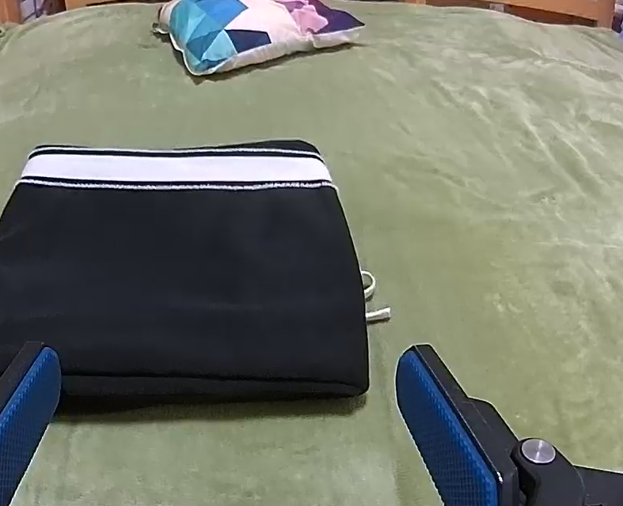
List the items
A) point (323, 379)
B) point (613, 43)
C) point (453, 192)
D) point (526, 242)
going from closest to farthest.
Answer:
point (323, 379) → point (526, 242) → point (453, 192) → point (613, 43)

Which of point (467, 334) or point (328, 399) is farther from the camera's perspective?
point (467, 334)

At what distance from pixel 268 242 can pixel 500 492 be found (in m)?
0.327

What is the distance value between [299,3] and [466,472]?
92.0cm

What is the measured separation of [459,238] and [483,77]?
0.497m

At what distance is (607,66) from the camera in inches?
39.43

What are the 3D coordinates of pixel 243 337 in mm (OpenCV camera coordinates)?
(-44, 57, 322)

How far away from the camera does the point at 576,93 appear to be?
2.709 ft

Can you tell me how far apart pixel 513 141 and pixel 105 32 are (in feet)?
2.952

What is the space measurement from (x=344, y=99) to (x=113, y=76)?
415mm

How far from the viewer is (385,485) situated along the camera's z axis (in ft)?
0.972

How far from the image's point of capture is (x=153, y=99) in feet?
2.324

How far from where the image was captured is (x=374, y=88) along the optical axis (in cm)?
76.1

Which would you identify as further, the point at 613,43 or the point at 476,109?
the point at 613,43

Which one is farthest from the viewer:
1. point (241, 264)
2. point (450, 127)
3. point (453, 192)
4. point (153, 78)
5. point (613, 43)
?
point (613, 43)

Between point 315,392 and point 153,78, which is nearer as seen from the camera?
point 315,392

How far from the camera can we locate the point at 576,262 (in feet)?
1.513

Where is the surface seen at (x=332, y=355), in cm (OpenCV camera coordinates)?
(1.5, 6.9, 32.8)

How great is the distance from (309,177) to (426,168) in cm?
20.2

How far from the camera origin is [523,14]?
122.0 cm

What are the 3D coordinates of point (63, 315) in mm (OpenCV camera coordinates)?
(-177, 48, 320)

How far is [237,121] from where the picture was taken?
655 millimetres

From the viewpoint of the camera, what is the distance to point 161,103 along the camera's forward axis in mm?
694
